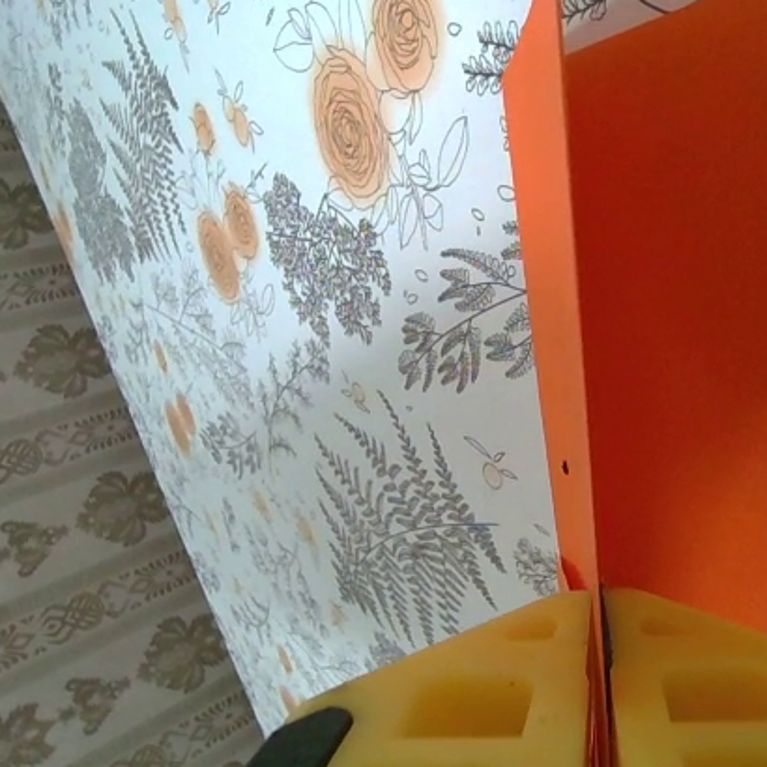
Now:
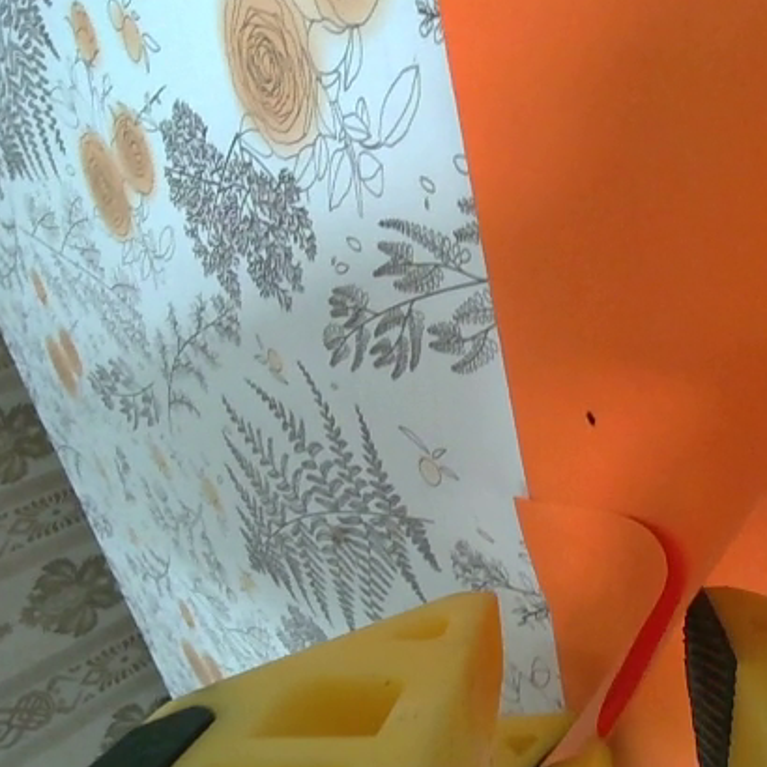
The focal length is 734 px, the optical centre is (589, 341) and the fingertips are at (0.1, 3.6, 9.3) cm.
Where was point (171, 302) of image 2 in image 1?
[271, 352]
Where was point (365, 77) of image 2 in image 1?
[425, 132]
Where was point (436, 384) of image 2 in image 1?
[494, 391]
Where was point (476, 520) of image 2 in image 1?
[533, 517]
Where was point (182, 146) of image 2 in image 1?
[280, 212]
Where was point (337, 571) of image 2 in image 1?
[417, 589]
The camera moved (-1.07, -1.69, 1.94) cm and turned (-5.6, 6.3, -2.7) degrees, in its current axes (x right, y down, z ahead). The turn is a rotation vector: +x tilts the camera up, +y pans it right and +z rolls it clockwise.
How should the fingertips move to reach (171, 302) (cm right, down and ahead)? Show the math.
In image 1: (271, 352)
Lens distortion: small
With the camera's turn undone = (271, 352) rotated by (5.6, -6.3, 2.7) degrees = (170, 261)
Disparity in y = 261 - 302 = -41 px
Pixels from centre = 261 - 341 = -80 px
Depth = (focal length × move down - pixels from centre × move ahead) / disparity = (734 × (-1.69) - (-80) × 1.94) / (-41) = (-1240.46 - (-155.2)) / (-41) = -1085.26 / (-41) = 26.5 cm
Right of the camera ≈ -15.3 cm
Down from the camera ≈ -1.4 cm
From the fingertips = (right, down, depth) - fingertips = (-15.3, -1.4, 26.5) - (0.1, 3.6, 9.3) = (-15.4, -5.0, 17.2) cm
Is that point where the fingertips would close? no
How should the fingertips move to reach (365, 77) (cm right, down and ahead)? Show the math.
In image 1: (425, 132)
Lens distortion: small
With the camera's turn undone = (425, 132) rotated by (5.6, -6.3, 2.7) degrees = (343, 34)
Disparity in y = 34 - 77 = -43 px
Pixels from centre = 34 - 341 = -307 px
Depth = (focal length × move down - pixels from centre × move ahead) / disparity = (734 × (-1.69) - (-307) × 1.94) / (-43) = (-1240.46 - (-595.58)) / (-43) = -644.88 / (-43) = 15.0 cm
Right of the camera = (x - centre x) × depth / focal length = (365 - 589) × 15.0 / 734 = -4.6 cm
Down from the camera = (y - centre y) × depth / focal length = (77 - 341) × 15.0 / 734 = -5.4 cm
From the fingertips = (right, down, depth) - fingertips = (-4.6, -5.4, 15.0) - (0.1, 3.6, 9.3) = (-4.7, -9.0, 5.7) cm
Is that point where the fingertips would close? no
